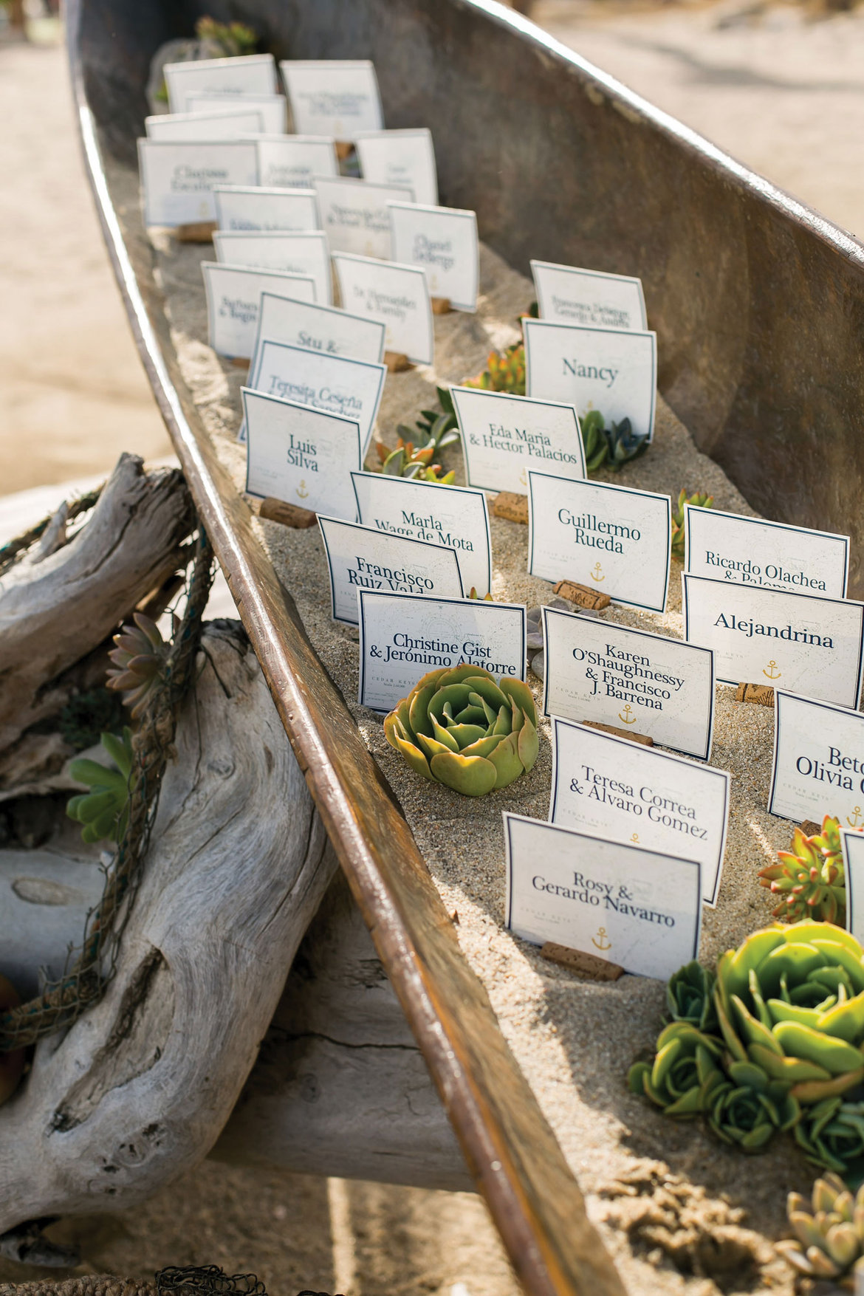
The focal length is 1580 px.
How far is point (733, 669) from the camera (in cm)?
84.5
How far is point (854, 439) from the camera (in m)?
0.90
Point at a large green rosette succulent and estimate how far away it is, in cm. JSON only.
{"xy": [467, 729], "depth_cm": 76.6}
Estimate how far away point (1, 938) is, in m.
1.01
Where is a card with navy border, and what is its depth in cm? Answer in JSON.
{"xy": [602, 896], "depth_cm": 69.0}
